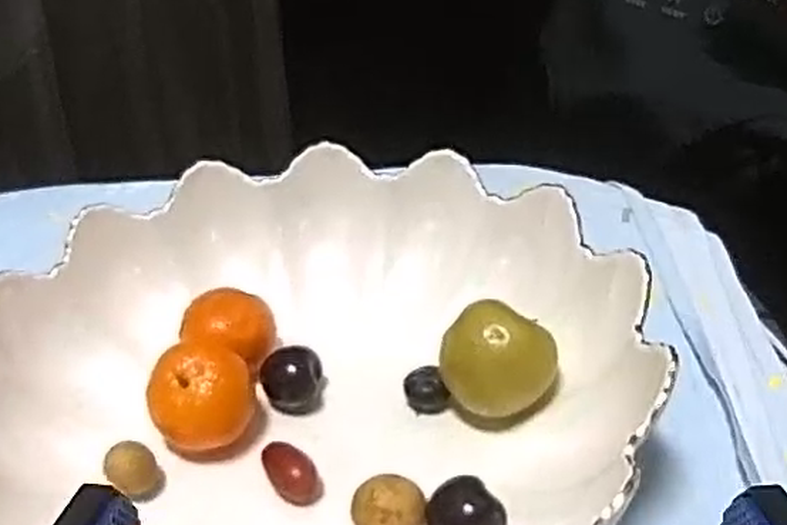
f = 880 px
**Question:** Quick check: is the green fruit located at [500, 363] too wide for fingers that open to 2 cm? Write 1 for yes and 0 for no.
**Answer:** 1

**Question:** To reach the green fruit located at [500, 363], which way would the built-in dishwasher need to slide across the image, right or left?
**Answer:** left

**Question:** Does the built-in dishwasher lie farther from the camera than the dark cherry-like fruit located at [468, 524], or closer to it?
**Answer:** farther

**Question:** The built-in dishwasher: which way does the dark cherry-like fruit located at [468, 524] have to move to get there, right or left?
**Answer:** right

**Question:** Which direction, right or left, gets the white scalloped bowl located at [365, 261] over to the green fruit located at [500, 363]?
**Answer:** right

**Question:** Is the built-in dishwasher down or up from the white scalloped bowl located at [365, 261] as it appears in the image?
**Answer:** up

